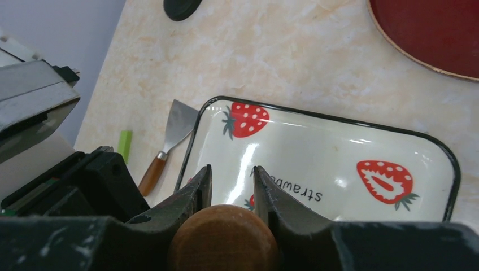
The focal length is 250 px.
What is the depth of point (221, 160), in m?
0.402
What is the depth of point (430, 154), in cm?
26.2
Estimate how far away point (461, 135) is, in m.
0.254
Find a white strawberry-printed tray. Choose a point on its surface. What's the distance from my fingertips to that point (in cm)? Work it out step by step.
Where the fingertips would meet: at (233, 170), depth: about 14.9 cm
White strawberry-printed tray: at (366, 171), depth: about 29.1 cm
Ahead = object depth - fingertip depth = 29.1 - 14.9 = 14.2 cm
Right of the fingertips: about 15.6 cm
Down from the fingertips: about 2.1 cm
Straight-line distance = sqrt(ahead^2 + right^2 + down^2) = sqrt(14.2^2 + 15.6^2 + 2.1^2) = 21.2 cm
